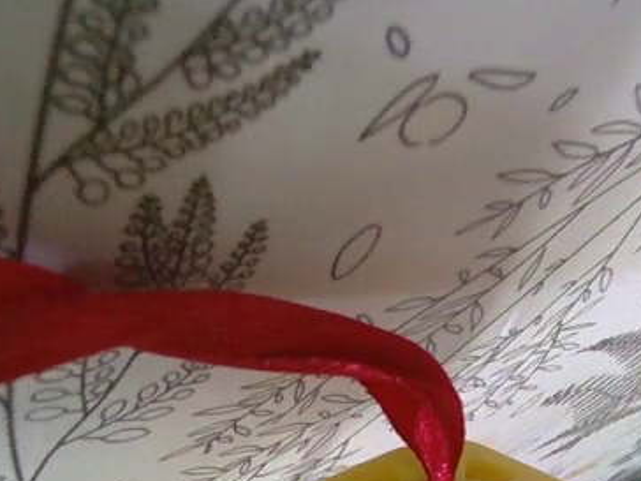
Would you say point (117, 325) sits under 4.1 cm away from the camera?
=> no
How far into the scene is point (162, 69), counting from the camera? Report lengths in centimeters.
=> 4.2
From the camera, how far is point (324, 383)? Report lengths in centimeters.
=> 8.8
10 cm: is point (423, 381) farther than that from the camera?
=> no
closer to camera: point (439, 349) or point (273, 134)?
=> point (273, 134)
